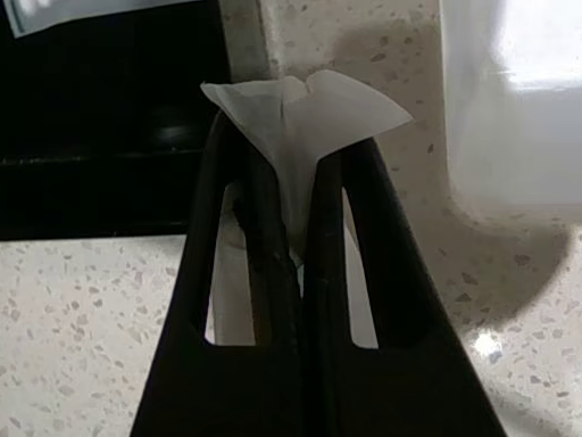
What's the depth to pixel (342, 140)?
120 millimeters.
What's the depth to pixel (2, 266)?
262 millimeters.
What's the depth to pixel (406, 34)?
209 millimeters.
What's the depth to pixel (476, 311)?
237 millimeters.
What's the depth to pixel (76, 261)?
256 millimeters.
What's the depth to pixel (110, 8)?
194 millimeters.
